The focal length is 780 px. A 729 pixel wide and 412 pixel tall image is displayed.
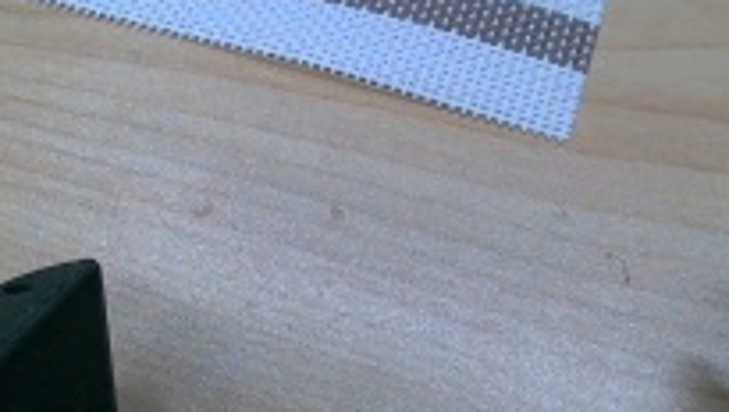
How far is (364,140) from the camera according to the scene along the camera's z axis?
0.124 metres

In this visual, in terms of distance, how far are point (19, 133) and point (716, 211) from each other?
11.0 centimetres

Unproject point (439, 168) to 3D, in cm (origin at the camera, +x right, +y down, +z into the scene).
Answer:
(1.2, -0.6, 12.1)

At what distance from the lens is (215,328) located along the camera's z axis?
10.7 centimetres

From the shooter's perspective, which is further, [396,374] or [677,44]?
[677,44]

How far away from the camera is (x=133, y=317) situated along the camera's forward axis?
0.108 m

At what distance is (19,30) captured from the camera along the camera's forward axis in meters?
0.136

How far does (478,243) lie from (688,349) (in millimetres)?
33

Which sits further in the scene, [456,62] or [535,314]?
[456,62]

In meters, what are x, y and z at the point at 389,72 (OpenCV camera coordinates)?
(0.004, -0.022, 0.130)

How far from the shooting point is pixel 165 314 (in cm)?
10.9

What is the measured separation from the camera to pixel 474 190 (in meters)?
0.119

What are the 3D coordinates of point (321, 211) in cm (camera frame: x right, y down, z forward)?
(-0.6, 0.1, 11.7)

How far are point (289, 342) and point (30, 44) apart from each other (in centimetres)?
7.2

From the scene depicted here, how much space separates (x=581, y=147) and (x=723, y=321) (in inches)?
1.34

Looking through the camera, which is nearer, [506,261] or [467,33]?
[506,261]

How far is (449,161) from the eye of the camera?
0.121 metres

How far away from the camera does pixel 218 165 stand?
0.398 feet

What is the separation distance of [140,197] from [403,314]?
44 mm

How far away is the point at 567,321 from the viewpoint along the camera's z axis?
108 millimetres
